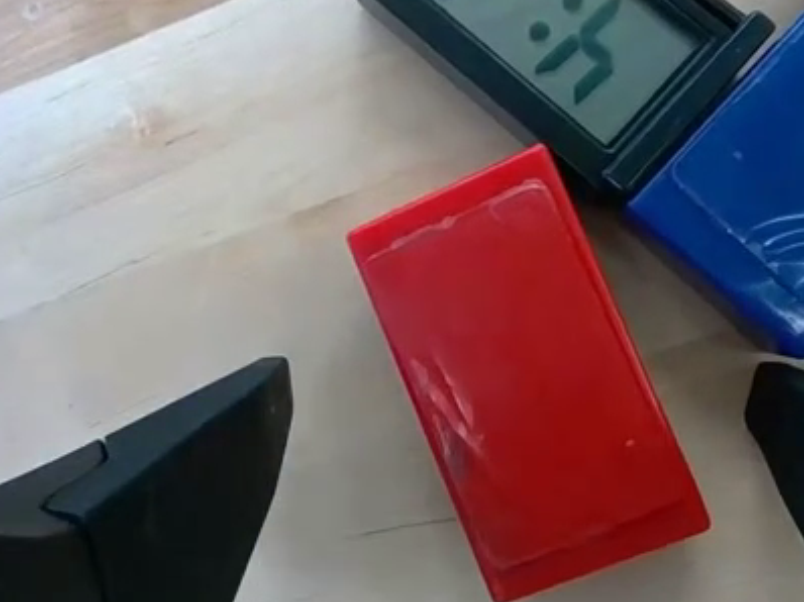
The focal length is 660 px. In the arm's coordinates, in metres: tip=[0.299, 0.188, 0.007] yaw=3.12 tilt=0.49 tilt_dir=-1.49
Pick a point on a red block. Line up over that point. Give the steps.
Red block: at (530, 368)
Going straight down, the gripper lands at: (520, 395)
Gap right in the image ≈ 0.001 m
Gap up in the image ≈ 0.004 m
Image right, in the arm's axes = (cos(yaw), sin(yaw)) = (cos(3.12), sin(3.12)) = (-1.000, 0.022)
Image up, in the arm's axes = (-sin(yaw), cos(yaw)) = (-0.022, -1.000)
Move = gap right × image right + gap up × image up = 0.001 × (-1.000, 0.022) + 0.004 × (-0.022, -1.000) = (-0.001, -0.004) m
Target = tip + move = (0.299, 0.188) + (-0.001, -0.004) = (0.298, 0.184) m
Distance to move = √((-0.001)² + (-0.004)²) = 0.004 m
Already lined up (within 0.02 m)? 0.004 < 0.02, so yes
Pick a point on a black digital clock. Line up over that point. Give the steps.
Black digital clock: at (548, 25)
Going straight down, the gripper lands at: (520, 395)
Gap right in the image ≈ 0.005 m
Gap up in the image ≈ 0.056 m
Image right, in the arm's axes = (cos(yaw), sin(yaw)) = (cos(3.12), sin(3.12)) = (-1.000, 0.022)
Image up, in the arm's axes = (-sin(yaw), cos(yaw)) = (-0.022, -1.000)
Move = gap right × image right + gap up × image up = 0.005 × (-1.000, 0.022) + 0.056 × (-0.022, -1.000) = (-0.006, -0.056) m
Target = tip + move = (0.299, 0.188) + (-0.006, -0.056) = (0.293, 0.132) m
Distance to move = √((-0.006)² + (-0.056)²) = 0.056 m
Already lined up (within 0.02 m)? 0.056 ≥ 0.02, so no
